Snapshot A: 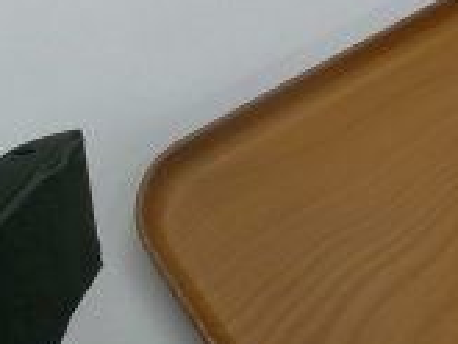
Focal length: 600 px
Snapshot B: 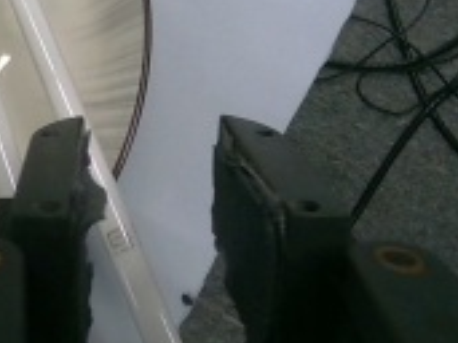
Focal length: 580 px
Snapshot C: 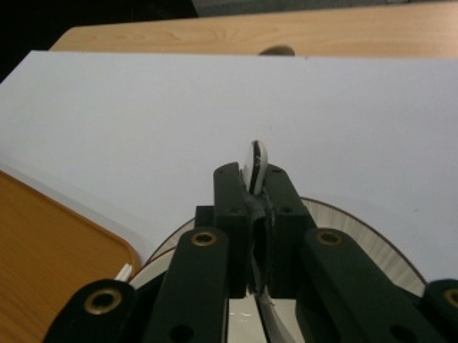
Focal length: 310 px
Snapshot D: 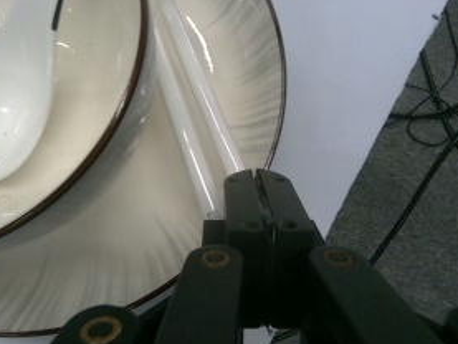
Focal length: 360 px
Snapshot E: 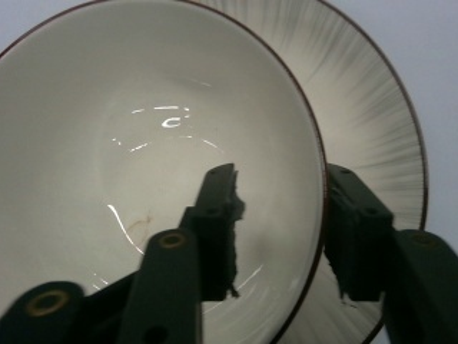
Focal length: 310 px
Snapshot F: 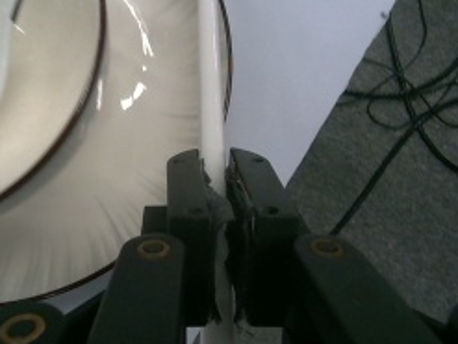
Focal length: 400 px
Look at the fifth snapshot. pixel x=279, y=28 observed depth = 14.2 centimetres
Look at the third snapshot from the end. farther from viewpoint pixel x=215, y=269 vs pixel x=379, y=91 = pixel x=379, y=91
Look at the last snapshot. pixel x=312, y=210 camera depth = 86.2 centimetres
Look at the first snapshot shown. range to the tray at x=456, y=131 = 24.4 centimetres
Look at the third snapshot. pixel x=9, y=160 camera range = 41.8 centimetres
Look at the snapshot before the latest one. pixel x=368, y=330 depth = 10.6 centimetres
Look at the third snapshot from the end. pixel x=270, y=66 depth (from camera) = 13.6 centimetres
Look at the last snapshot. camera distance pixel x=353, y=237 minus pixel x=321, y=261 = 80.1 centimetres
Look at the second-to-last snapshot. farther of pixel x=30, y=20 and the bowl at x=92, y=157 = pixel x=30, y=20
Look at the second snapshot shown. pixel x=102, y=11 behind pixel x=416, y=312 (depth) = 7.9 centimetres
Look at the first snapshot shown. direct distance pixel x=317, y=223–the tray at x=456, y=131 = 7.3 centimetres
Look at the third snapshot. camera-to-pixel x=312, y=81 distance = 28.4 centimetres
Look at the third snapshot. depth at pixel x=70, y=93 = 45.4 centimetres
